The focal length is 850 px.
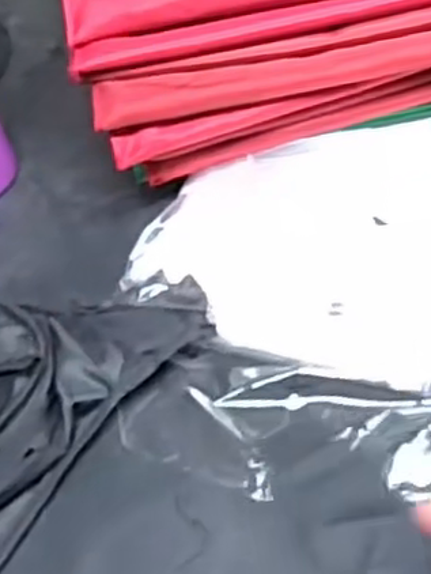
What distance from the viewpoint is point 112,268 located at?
657 millimetres

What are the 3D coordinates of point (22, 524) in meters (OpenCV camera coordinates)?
(-0.112, 0.136, 0.546)

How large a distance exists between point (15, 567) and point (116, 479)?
2.78 inches

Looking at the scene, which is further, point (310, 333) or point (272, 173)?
point (272, 173)

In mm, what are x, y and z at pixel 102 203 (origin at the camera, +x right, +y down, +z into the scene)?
(-90, -69, 697)

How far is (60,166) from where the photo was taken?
2.384ft

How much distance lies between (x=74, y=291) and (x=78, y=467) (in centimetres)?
14.0

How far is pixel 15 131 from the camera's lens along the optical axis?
758 millimetres

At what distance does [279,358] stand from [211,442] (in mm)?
71

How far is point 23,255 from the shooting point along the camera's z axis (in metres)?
0.68

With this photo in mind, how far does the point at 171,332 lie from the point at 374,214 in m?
0.17

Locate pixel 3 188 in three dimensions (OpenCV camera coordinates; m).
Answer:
(-0.173, -0.083, 0.716)

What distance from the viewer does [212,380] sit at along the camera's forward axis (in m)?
0.58

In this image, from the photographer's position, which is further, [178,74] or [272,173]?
[272,173]

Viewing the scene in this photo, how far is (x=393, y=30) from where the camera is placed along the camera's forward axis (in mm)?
607

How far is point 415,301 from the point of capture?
0.59 metres

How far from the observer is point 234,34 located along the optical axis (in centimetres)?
59.7

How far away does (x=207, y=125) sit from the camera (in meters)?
0.62

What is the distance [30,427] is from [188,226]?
0.568ft

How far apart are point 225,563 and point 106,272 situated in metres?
0.24
